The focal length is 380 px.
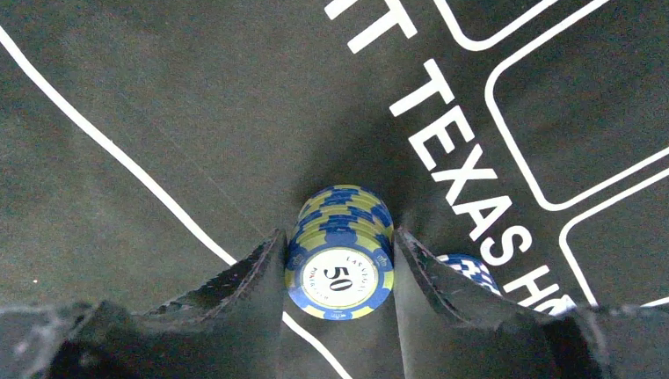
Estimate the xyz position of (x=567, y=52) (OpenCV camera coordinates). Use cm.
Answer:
(8.2, -4.8, 13.1)

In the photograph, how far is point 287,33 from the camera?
0.420ft

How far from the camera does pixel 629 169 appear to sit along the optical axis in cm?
15.0

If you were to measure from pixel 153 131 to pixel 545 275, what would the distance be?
181 millimetres

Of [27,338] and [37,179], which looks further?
[37,179]

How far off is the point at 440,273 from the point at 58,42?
14.5cm

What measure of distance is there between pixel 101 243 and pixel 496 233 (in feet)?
0.564

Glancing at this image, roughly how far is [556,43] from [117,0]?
0.149m

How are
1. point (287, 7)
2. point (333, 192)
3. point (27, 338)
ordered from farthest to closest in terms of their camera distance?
point (333, 192)
point (287, 7)
point (27, 338)

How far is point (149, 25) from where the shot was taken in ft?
0.417

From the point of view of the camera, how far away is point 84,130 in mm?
143

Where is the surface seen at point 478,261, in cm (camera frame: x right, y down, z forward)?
(6.5, 3.2, 16.8)

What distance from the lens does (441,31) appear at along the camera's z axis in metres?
0.128

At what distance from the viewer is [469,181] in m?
0.153

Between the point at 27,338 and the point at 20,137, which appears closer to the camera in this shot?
the point at 27,338

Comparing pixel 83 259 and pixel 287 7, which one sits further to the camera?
pixel 83 259

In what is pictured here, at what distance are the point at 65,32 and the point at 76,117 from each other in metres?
0.030

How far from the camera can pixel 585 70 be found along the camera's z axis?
0.133 metres

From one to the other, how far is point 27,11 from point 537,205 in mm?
200

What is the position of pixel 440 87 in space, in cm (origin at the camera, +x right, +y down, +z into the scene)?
(3.8, -3.7, 13.6)

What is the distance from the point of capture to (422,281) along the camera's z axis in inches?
3.55

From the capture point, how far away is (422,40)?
0.129 m

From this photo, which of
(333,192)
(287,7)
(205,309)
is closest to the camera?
(205,309)
